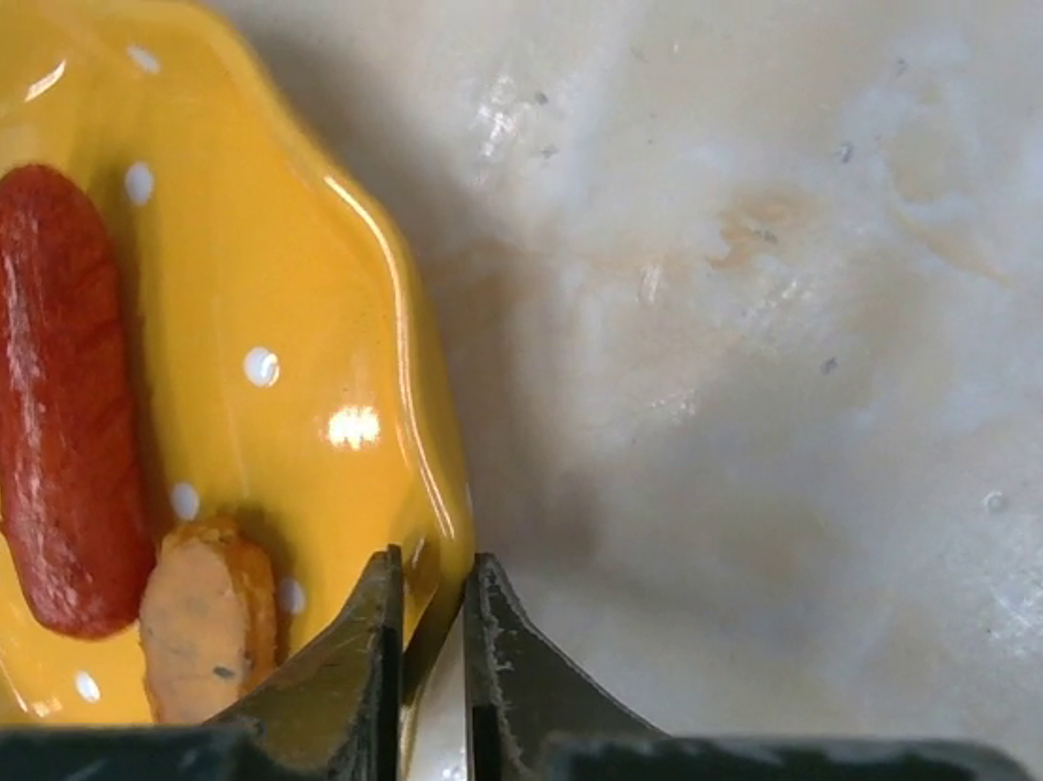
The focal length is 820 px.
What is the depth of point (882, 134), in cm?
11.2
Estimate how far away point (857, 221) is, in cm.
11.5
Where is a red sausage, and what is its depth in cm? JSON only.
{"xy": [55, 362], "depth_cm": 15.8}
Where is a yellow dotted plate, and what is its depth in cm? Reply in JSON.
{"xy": [294, 399], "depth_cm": 15.7}
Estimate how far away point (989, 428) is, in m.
0.112
